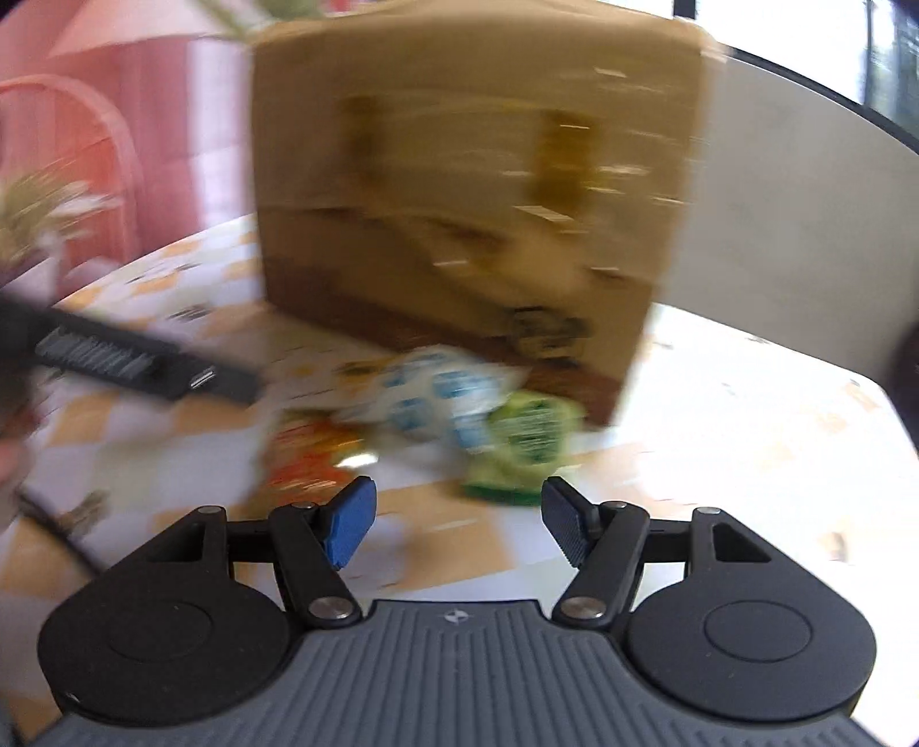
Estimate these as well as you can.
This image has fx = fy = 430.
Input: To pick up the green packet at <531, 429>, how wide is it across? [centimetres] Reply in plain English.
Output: The width across the green packet at <531, 429> works out to 3.9 cm.
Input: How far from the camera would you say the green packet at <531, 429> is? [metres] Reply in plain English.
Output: The camera is separated from the green packet at <531, 429> by 0.201 m.
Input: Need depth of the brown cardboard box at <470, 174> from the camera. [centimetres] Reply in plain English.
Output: In this image, the depth of the brown cardboard box at <470, 174> is roughly 19.2 cm.
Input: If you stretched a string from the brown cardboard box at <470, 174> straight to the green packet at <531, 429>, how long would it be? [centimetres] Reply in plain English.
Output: Straight-line distance, the brown cardboard box at <470, 174> to the green packet at <531, 429>: 12.7 cm.
